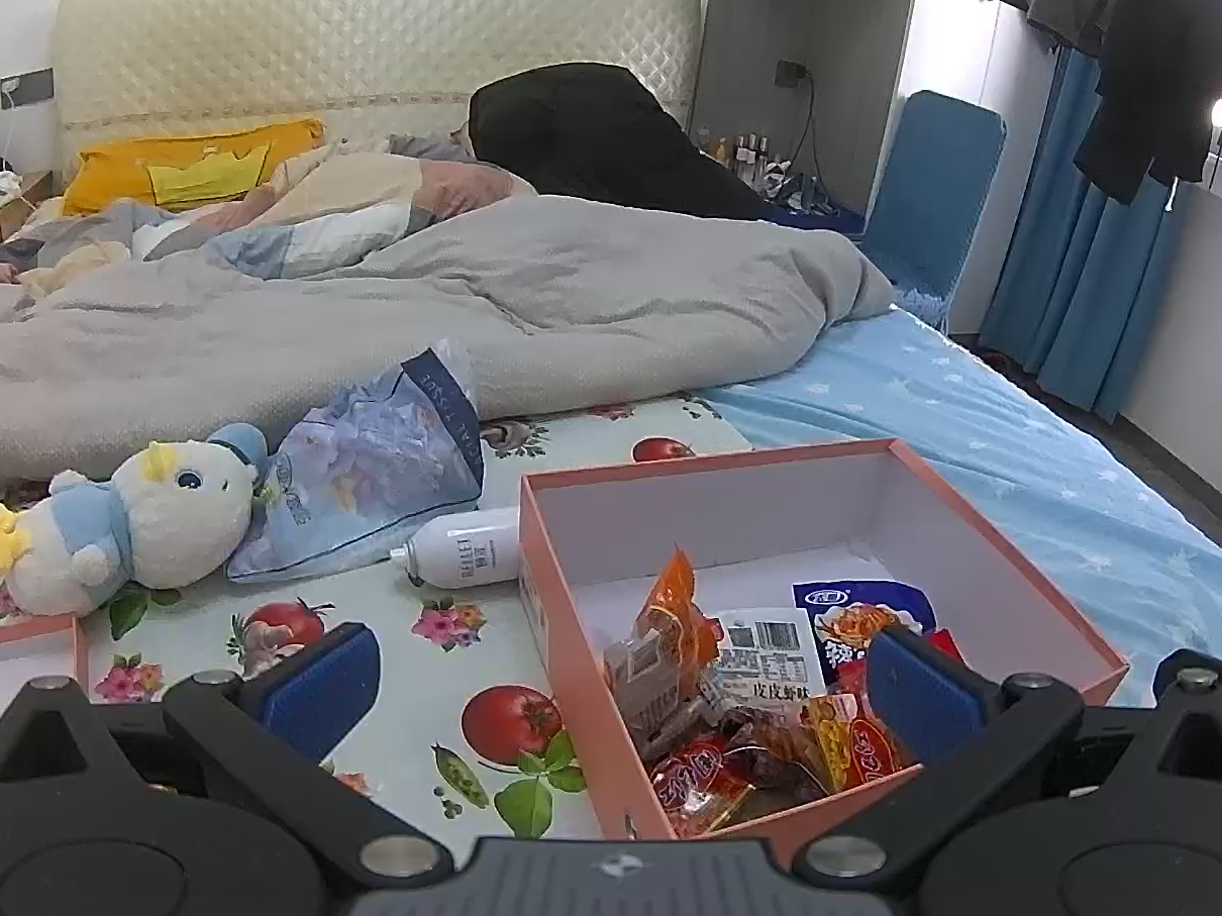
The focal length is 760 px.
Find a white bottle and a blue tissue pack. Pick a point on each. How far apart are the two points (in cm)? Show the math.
White bottle: at (469, 551), depth ~ 56.5 cm
Blue tissue pack: at (374, 466), depth ~ 60.6 cm
Offset in the image plane ~ 11.1 cm
Depth offset = 60.6 - 56.5 = 4.1 cm
Straight-line distance = sqrt(offset in the image plane**2 + depth offset**2) = sqrt(11.1**2 + 4.1**2) = 11.8 cm
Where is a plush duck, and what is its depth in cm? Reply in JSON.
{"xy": [140, 528], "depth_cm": 48.2}
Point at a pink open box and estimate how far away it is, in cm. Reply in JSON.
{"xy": [707, 476], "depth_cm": 58.8}
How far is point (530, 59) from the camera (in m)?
1.85
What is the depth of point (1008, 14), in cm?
179.8
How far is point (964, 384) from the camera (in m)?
1.05
